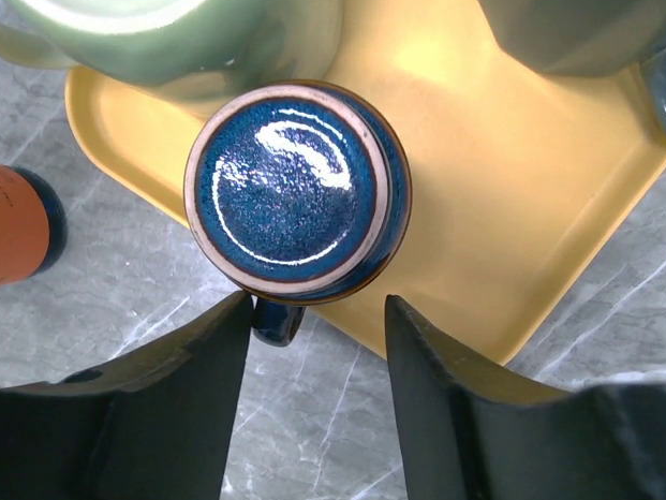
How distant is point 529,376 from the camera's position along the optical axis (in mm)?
184

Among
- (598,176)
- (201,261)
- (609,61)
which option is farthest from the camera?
(201,261)

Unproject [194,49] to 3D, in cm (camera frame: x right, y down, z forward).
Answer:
(-3.2, -4.7, 9.7)

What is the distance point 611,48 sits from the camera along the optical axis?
12.9 cm

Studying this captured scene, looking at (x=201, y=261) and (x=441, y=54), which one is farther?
(x=201, y=261)

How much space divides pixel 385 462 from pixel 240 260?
0.489ft

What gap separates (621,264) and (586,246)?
2.3 centimetres

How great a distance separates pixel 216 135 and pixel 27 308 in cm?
18.4

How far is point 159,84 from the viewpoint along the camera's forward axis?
10.8 cm

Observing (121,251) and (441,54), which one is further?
(121,251)

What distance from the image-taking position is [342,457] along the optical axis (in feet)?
0.666

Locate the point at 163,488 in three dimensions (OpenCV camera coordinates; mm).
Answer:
(-31, 44, 76)

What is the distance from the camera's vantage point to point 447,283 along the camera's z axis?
0.179m

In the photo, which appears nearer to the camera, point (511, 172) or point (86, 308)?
point (511, 172)

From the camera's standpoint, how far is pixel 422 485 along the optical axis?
0.085 m

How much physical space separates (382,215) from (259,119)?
1.41 inches

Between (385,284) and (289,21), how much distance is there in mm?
110

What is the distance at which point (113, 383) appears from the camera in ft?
0.229

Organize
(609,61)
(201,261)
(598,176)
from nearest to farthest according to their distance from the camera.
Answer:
1. (609,61)
2. (598,176)
3. (201,261)

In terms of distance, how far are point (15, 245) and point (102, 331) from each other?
0.057 meters

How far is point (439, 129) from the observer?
0.562ft

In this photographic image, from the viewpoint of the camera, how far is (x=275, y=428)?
206mm

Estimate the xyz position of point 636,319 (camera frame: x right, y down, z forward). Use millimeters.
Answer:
(128, 29, 174)
